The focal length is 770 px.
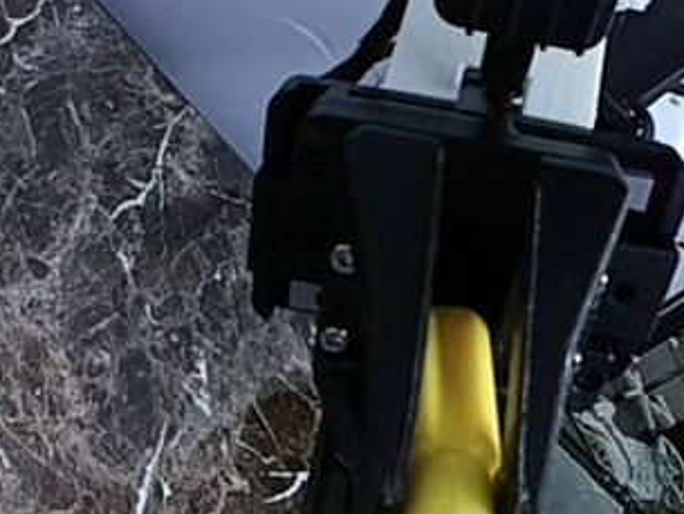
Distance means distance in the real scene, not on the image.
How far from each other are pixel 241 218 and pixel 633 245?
0.52 meters

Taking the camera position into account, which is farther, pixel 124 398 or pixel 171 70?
pixel 171 70

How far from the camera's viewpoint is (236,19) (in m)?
0.73

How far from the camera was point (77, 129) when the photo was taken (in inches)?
21.75

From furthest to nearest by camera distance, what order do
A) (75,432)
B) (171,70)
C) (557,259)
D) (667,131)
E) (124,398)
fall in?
(171,70) → (124,398) → (75,432) → (667,131) → (557,259)

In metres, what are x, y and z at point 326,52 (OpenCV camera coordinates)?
(-0.017, -0.198, 0.735)

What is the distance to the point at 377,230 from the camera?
13.9 centimetres

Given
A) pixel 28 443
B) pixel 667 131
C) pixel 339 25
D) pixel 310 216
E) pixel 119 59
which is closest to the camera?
pixel 310 216

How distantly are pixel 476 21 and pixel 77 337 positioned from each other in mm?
373

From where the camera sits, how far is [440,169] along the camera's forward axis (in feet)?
0.49

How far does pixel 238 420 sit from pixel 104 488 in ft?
0.45

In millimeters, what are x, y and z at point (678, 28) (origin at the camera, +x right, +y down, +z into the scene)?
(104, -70, 215)

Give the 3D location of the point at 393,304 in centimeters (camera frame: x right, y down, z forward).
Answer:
(0.9, 0.8, 12.9)

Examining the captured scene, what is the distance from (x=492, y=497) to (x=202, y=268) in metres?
0.50

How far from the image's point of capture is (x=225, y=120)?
2.587 ft

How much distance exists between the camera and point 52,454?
1.288 feet

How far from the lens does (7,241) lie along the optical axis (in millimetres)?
446

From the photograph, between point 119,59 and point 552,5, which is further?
point 119,59

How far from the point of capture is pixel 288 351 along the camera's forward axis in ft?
2.03

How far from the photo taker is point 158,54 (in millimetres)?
761

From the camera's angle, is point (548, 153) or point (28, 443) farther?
point (28, 443)

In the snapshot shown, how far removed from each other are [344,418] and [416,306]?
50mm
